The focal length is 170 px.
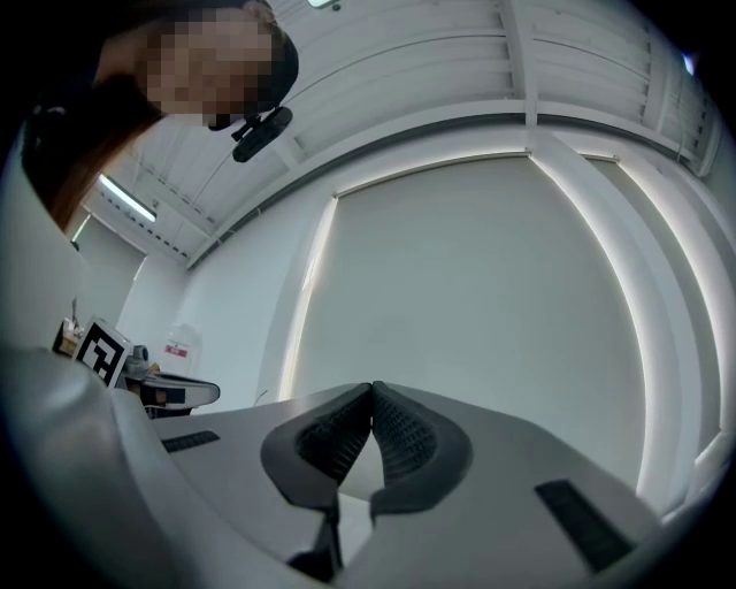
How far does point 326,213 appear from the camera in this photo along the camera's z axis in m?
1.303

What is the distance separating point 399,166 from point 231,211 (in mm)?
2291

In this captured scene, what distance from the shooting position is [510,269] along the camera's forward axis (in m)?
0.602

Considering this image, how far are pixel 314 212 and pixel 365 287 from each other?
0.768 meters

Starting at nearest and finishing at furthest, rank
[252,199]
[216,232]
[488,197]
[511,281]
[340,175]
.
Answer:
[511,281], [488,197], [340,175], [252,199], [216,232]

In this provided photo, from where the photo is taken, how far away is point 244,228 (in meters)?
1.883

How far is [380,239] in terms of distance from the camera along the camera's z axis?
3.211 ft

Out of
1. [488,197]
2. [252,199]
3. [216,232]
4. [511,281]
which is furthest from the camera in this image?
[216,232]

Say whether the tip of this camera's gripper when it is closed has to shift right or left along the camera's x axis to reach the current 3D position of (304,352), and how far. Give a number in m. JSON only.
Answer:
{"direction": "left", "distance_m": 0.328}

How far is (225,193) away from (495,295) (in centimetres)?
290.0

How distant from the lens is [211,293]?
1.468 metres

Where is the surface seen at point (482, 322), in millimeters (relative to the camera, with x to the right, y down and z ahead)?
(416, 100, 570)

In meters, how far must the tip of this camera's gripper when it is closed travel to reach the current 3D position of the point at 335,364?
0.696

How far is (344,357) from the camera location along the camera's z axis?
0.737 m

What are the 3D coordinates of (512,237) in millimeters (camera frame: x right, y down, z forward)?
(666, -271, 653)

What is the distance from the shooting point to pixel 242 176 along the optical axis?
1.506 meters

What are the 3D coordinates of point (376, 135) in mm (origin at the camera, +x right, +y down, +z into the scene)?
(57, -1260, 1075)

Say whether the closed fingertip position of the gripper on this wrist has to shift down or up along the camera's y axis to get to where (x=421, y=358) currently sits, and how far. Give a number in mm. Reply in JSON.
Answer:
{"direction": "down", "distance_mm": 179}

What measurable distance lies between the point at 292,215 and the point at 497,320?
5.005 ft

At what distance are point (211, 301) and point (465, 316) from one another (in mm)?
2082

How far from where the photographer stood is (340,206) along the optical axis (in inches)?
53.34

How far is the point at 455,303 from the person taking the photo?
64.6 cm

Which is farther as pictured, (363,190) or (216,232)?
(216,232)

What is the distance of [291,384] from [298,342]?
226 millimetres

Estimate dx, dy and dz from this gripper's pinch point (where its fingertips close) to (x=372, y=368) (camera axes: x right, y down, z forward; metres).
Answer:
(0.018, 0.240, 0.557)

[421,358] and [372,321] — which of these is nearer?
[421,358]

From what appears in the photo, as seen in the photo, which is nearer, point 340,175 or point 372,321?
point 372,321
